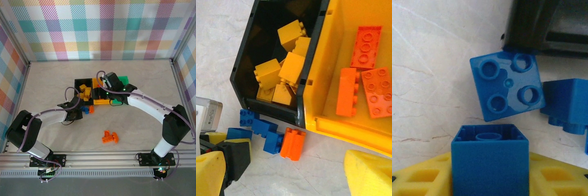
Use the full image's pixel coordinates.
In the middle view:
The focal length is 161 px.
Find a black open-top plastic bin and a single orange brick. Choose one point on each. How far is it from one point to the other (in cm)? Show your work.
Black open-top plastic bin: at (244, 65), depth ~ 25.2 cm
Single orange brick: at (292, 143), depth ~ 23.6 cm
Gap across the image ~ 14.0 cm
Depth gap = 25.2 - 23.6 = 1.6 cm
Total distance = sqrt(gap across the image**2 + depth gap**2) = sqrt(14.0**2 + 1.6**2) = 14.1 cm
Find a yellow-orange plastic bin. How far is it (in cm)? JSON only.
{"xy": [334, 53], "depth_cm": 22.4}
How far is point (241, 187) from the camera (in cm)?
29.1
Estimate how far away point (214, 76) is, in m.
0.373
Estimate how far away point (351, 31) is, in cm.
24.6
